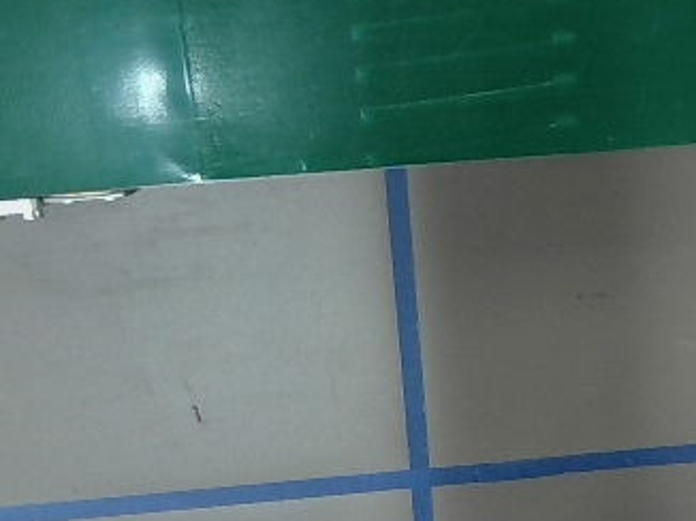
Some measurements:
Question: In this photo, does the point at (391, 16) lie less than 24 inches from the point the shot was taken from?
A) Yes
B) No
Answer: A

Question: how far is it the point at (144, 9) to the point at (690, 261)
A) 17.0 inches
B) 10.4 inches
C) 6.4 inches
Answer: B

Question: What's the depth of the point at (658, 519) in this frame?
A) 41.6 inches
B) 19.2 inches
Answer: B

Question: I'm checking: the point at (575, 122) further than 30 inches from the camera?
A) Yes
B) No
Answer: B

Question: Out of the point at (690, 261) and the point at (144, 9), which one is the farther away?
A) the point at (144, 9)
B) the point at (690, 261)
Answer: B

Question: How far is the point at (257, 77) from the point at (391, 16)?
A) 3.0 inches
B) 2.1 inches
Answer: B

Question: Less than 30 inches from the camera: is that where the point at (257, 77) is?
A) Yes
B) No
Answer: A

Question: Measure how far the point at (575, 122) and the point at (609, 73) are from each other.
A) 0.9 inches
B) 1.5 inches
Answer: A

